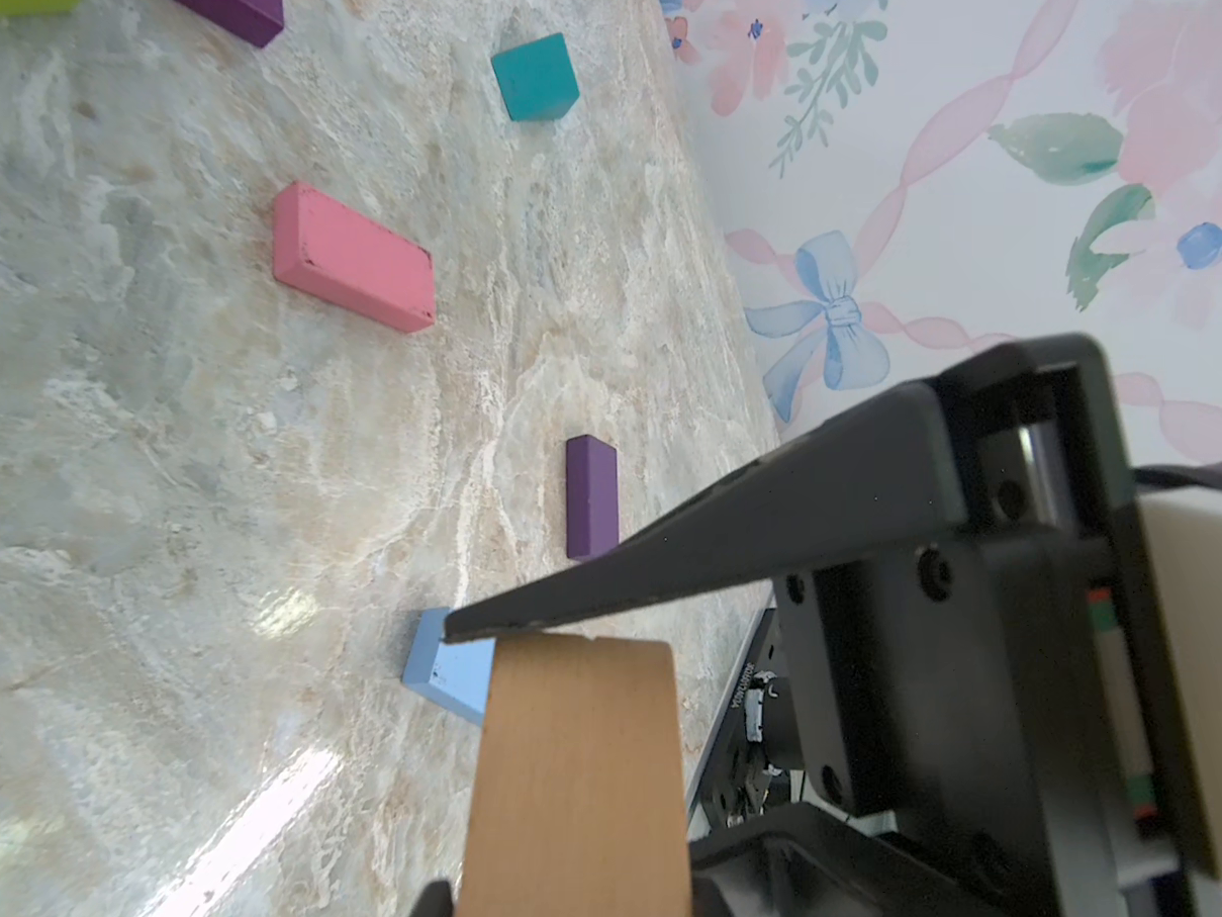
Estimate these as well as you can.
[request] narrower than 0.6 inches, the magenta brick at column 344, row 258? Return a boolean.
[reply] false
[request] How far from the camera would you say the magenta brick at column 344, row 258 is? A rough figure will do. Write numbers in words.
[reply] nine inches
